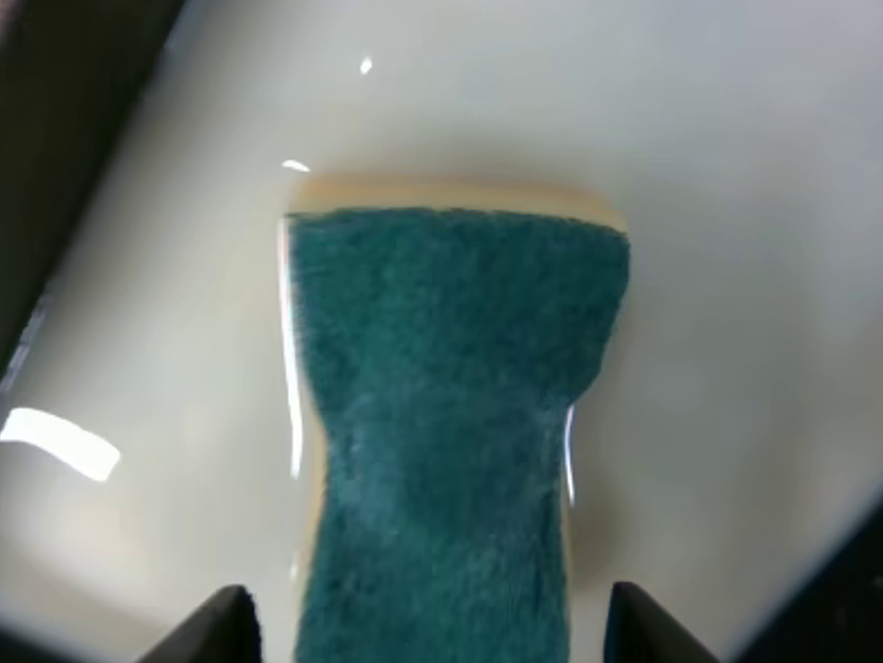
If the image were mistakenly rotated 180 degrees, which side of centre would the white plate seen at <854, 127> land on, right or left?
Left.
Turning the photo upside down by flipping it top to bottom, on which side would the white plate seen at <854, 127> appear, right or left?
Right.
